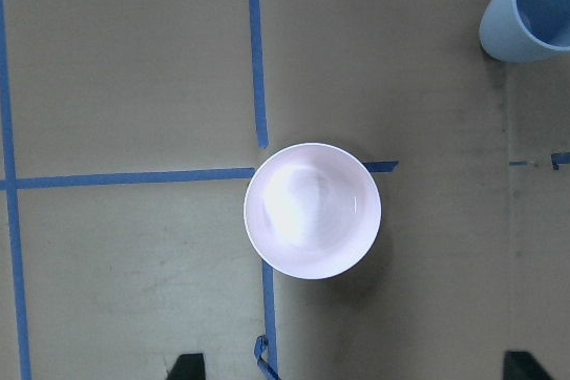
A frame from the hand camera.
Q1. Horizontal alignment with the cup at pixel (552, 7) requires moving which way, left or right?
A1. Right

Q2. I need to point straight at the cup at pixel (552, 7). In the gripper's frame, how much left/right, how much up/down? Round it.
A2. Right 19cm / up 18cm

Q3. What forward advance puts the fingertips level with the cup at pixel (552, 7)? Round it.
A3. 27cm

